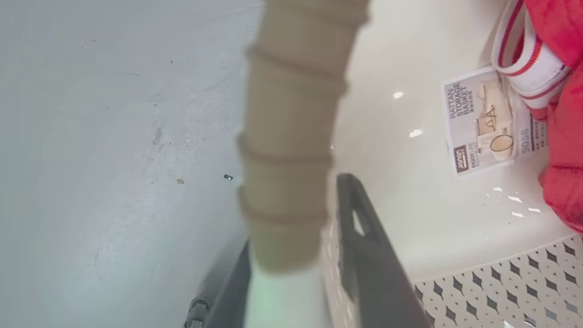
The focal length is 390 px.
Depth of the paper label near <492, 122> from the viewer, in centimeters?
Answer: 40.5 centimeters
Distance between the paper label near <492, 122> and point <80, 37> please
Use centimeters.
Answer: 44.3 centimeters
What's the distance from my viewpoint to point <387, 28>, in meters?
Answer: 0.381 meters
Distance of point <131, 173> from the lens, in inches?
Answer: 17.3 inches
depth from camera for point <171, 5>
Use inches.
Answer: 16.1 inches
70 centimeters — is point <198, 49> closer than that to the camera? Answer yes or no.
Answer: yes
